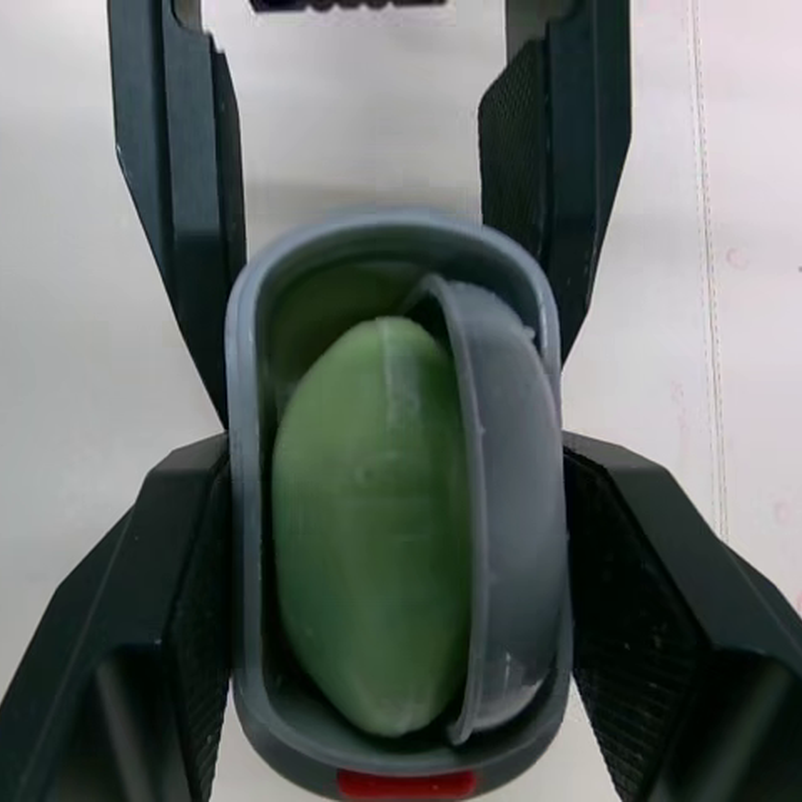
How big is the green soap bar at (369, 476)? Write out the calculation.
Real span ≈ 4.5 cm
Opposite edges: (366, 323), (375, 733)
Span in the image = √((375 - 366)² + (733 - 323)²) = 410 px
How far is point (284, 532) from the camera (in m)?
0.07
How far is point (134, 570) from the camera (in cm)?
6.2
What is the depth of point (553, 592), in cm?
6.6
